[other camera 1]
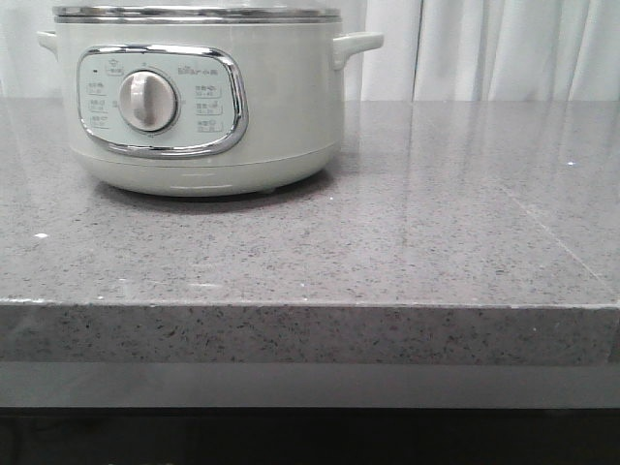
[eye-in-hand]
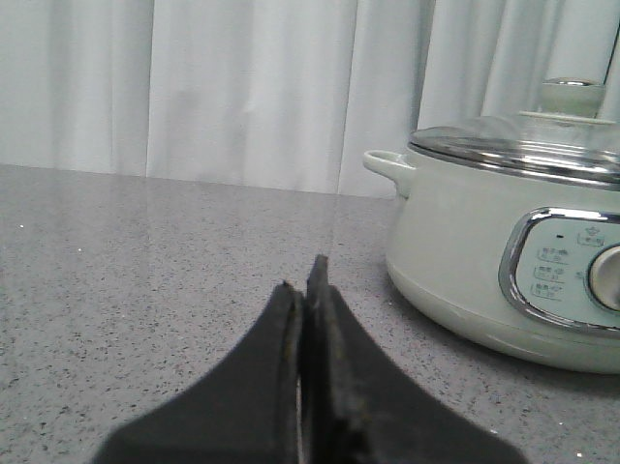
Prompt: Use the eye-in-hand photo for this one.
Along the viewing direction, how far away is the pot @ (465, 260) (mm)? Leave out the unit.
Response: 319

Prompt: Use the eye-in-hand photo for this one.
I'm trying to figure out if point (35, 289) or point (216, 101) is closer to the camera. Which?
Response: point (35, 289)

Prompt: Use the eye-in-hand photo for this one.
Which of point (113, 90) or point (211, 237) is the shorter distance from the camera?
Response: point (211, 237)

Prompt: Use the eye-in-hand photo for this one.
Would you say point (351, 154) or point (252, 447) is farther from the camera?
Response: point (351, 154)

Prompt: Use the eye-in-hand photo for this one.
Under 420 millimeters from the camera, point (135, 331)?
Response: Yes.

